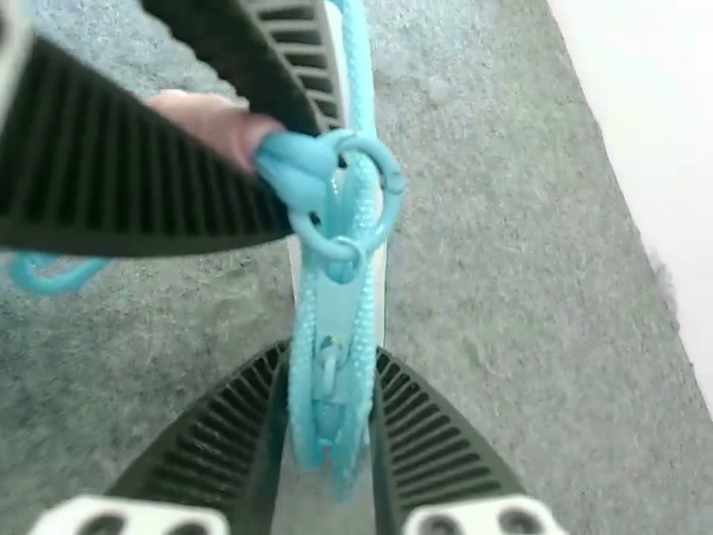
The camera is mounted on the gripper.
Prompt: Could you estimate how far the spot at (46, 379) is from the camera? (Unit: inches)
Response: 8

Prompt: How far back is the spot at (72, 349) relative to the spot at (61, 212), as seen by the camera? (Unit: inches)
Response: 6

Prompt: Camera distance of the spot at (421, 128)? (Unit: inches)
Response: 13

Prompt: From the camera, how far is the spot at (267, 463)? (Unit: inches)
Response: 4

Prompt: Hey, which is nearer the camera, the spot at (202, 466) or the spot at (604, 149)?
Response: spot at (202, 466)

